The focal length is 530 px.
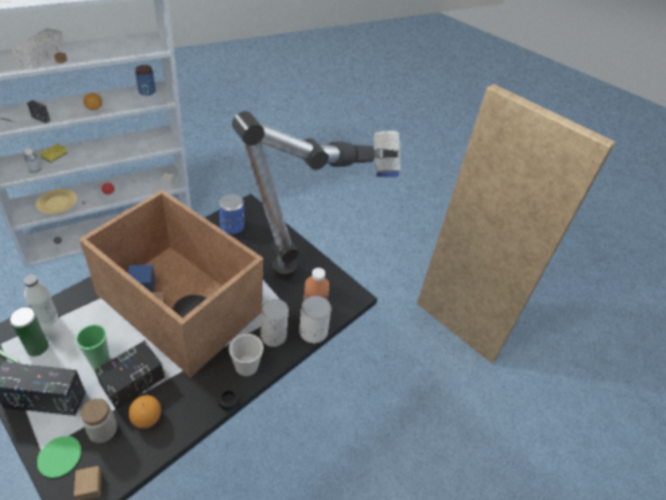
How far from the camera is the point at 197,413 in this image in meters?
1.261

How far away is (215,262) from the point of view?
1.461 meters

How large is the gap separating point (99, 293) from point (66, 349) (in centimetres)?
16.8

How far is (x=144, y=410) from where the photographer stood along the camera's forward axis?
1.188 m

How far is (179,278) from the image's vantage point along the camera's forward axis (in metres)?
1.516

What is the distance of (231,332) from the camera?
4.515ft

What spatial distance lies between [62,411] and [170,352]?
0.261 metres

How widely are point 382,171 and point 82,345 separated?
87.4 cm

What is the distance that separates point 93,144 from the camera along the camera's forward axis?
248.6cm

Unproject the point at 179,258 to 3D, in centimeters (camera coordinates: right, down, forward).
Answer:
(-45.9, 2.3, 156.7)

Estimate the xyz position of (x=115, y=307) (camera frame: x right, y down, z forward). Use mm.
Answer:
(-583, 153, 1406)

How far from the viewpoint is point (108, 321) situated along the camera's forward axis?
4.590 feet

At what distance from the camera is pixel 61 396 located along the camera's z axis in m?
1.159

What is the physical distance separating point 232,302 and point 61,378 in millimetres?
405

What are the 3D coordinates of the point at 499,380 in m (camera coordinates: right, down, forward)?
(0.733, 0.574, 2.460)

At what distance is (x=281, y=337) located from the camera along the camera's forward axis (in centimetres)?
138.1
